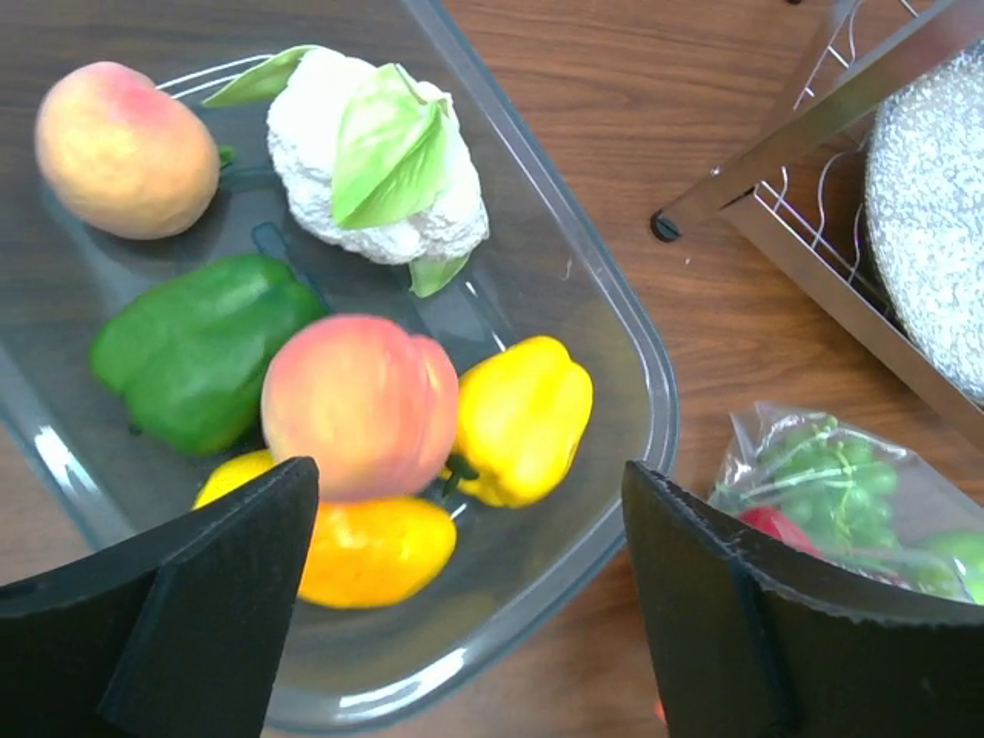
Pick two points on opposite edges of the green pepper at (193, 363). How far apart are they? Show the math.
Actual size ≈ 8.9 cm
Opposite edges: (130, 414), (299, 278)
Size in pixels = √((299 - 130)² + (414 - 278)²) = 217 px
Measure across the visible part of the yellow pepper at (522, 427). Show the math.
Actual size ≈ 8.7 cm
Opposite edges: (513, 507), (533, 337)
Size in pixels = √((533 - 513)² + (507 - 337)²) = 171 px
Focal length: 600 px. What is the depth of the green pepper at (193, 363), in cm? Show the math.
Depth = focal length · actual size / size in pixels = 600 · 8.9 / 217 = 24.6 cm
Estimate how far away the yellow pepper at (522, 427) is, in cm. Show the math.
Depth = focal length · actual size / size in pixels = 600 · 8.7 / 171 = 30.5 cm
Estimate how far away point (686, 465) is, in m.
0.38
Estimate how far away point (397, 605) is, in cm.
28.8
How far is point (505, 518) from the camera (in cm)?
33.5
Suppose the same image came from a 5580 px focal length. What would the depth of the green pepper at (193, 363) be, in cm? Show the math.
Depth = focal length · actual size / size in pixels = 5580 · 8.9 / 217 = 228.9 cm
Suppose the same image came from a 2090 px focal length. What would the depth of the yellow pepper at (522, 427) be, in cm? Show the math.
Depth = focal length · actual size / size in pixels = 2090 · 8.7 / 171 = 106.3 cm
